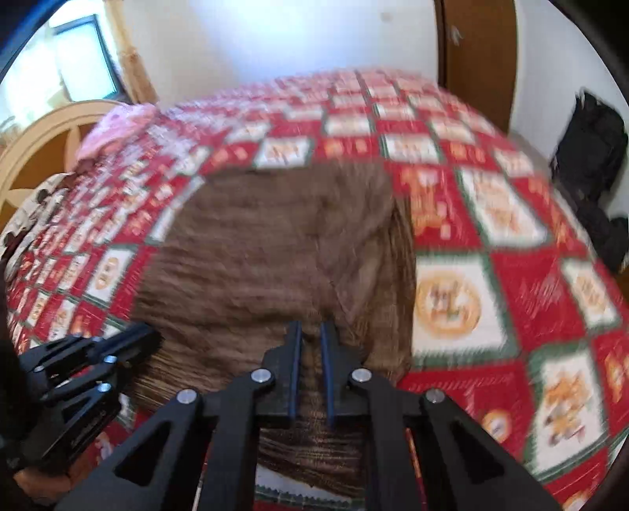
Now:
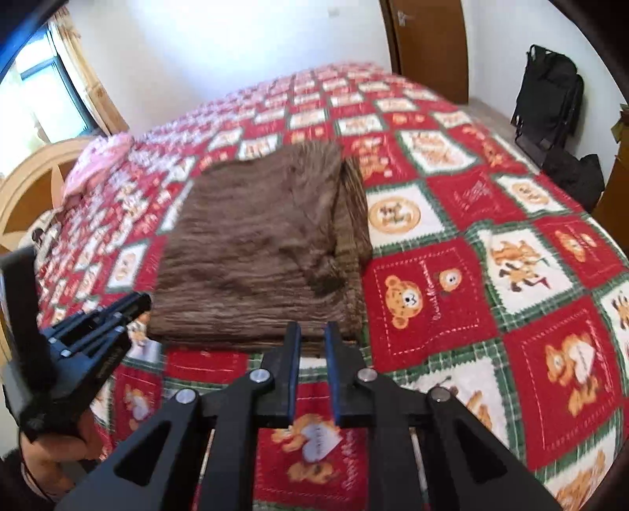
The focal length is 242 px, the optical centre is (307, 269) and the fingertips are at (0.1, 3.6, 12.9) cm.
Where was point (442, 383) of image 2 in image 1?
out of view
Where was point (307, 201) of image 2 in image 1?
[338, 263]
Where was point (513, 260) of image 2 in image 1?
[563, 401]
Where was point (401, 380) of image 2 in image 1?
out of view
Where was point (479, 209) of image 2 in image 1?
[548, 319]
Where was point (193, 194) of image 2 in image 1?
[190, 206]
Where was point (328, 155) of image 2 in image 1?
[375, 193]
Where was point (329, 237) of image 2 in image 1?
[364, 342]
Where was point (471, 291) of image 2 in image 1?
[512, 444]
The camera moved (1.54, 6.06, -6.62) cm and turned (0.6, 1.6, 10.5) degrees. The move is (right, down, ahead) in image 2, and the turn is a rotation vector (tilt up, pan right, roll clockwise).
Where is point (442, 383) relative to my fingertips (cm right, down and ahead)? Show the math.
Same point in image 1: out of view, so can't triangulate
Depth ≈ 11.3 cm
Right of the camera ≈ 7.8 cm
Down from the camera ≈ 6.6 cm
Offset = (right, down, depth) - fingertips = (7.8, 6.6, 11.3) - (0.1, 3.6, 12.9) = (7.7, 3.0, -1.6) cm
Between the fingers? no
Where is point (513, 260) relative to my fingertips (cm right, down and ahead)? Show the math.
Same point in image 1: (563, 401)
Lens distortion: too large to triangulate
Depth ≈ 13.4 cm
Right of the camera ≈ 15.6 cm
Down from the camera ≈ -0.7 cm
Offset = (right, down, depth) - fingertips = (15.6, -0.7, 13.4) - (0.1, 3.6, 12.9) = (15.5, -4.3, 0.5) cm
Between the fingers? no
